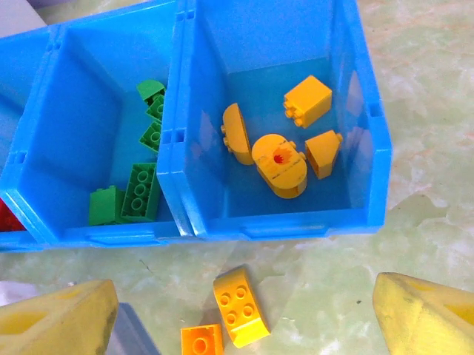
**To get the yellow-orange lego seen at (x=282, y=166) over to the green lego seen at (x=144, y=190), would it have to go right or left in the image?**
left

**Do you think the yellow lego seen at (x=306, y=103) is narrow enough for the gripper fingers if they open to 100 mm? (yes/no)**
yes

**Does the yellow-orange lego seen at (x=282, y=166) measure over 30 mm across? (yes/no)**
yes

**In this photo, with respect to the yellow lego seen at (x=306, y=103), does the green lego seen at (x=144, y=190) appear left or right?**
left

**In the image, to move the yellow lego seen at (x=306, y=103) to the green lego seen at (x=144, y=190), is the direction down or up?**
down

